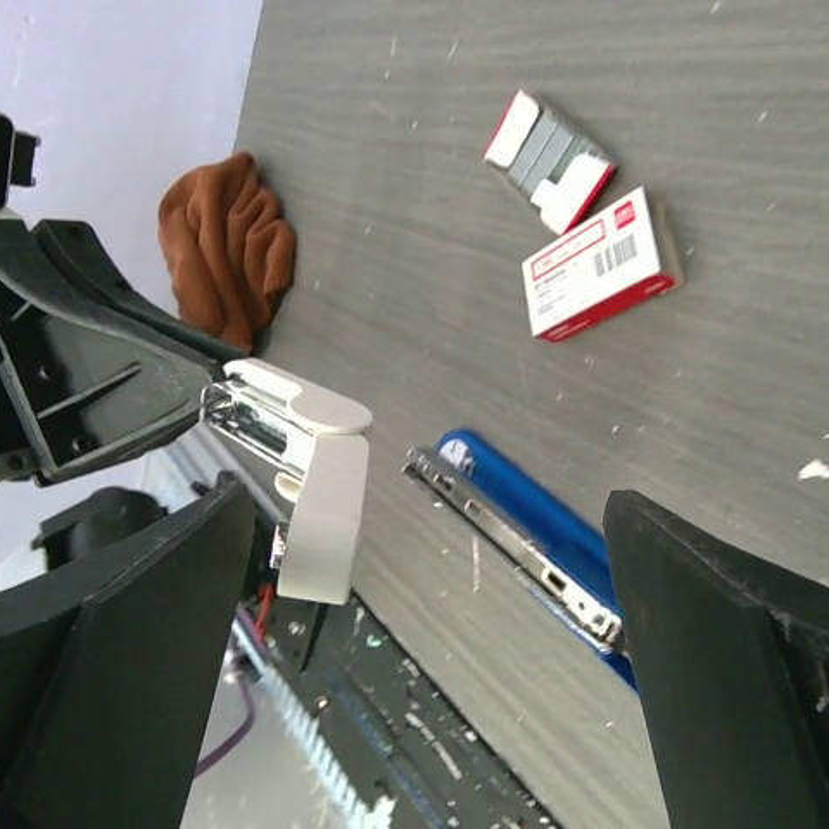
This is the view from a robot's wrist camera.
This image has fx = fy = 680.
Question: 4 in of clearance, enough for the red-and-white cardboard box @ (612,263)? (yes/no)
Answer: yes

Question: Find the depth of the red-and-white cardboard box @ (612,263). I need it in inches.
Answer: 10.8 in

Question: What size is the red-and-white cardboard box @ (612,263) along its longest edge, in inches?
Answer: 2.7 in

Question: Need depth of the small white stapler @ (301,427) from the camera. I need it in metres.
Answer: 0.199 m

